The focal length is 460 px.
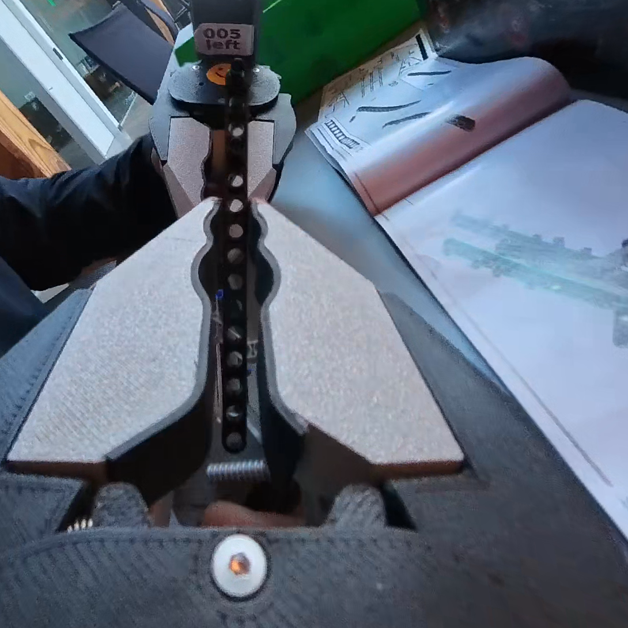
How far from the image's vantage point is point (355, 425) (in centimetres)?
7.4

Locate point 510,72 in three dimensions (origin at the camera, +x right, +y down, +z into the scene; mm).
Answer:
(115, -149, 284)

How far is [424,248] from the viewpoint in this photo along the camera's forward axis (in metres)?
0.25

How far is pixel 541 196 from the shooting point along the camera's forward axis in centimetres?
24.1

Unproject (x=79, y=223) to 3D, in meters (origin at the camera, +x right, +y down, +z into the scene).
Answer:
(-0.237, -0.093, 0.424)

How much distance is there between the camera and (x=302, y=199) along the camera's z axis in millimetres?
354

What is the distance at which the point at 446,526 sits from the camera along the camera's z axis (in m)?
0.07

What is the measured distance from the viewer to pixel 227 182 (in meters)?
0.14

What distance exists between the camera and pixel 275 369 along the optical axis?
0.08m

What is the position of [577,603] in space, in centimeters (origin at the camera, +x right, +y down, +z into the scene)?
(2.7, 3.0, 6.2)

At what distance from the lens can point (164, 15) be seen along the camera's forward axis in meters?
3.72

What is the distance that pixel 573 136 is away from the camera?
0.841 feet
